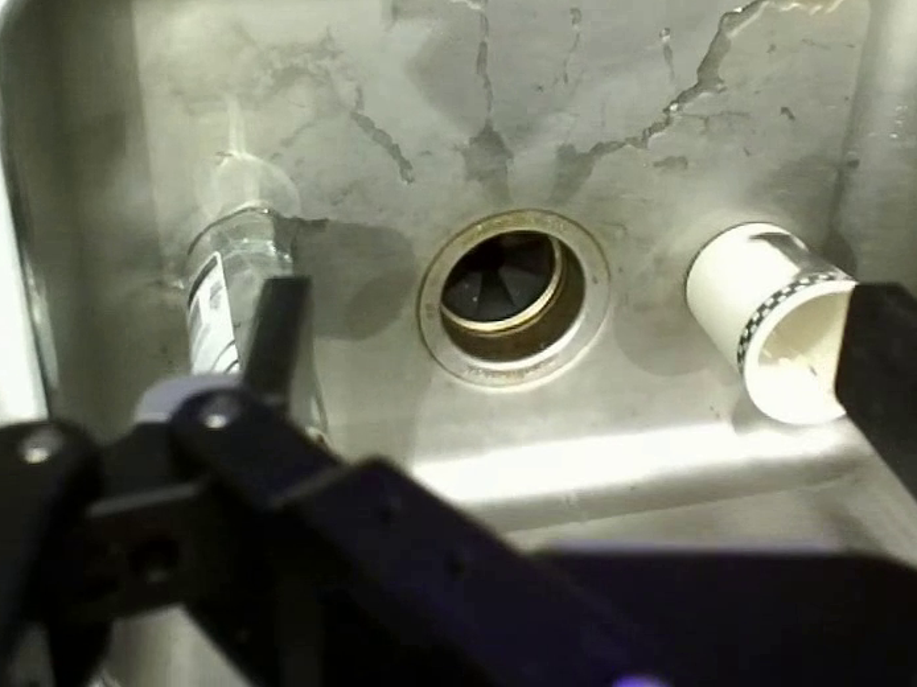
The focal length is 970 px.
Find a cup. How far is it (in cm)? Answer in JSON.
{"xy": [767, 292], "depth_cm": 50.3}
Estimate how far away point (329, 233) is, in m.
0.53
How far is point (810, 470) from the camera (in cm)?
62.0
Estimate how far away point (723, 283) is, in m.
0.54
